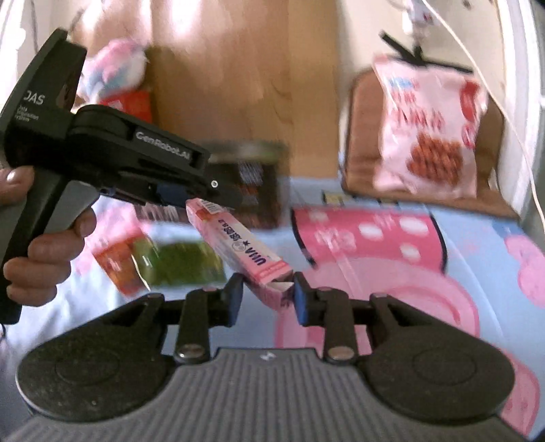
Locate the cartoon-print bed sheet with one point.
(477, 231)
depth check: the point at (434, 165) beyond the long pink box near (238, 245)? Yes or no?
Yes
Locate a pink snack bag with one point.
(429, 133)
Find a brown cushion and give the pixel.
(361, 136)
